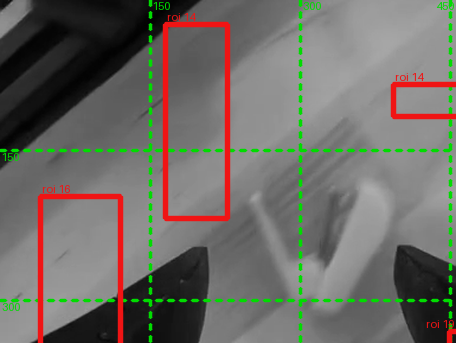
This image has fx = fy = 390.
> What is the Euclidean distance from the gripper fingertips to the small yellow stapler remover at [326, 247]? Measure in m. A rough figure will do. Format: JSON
{"answer_m": 0.01}
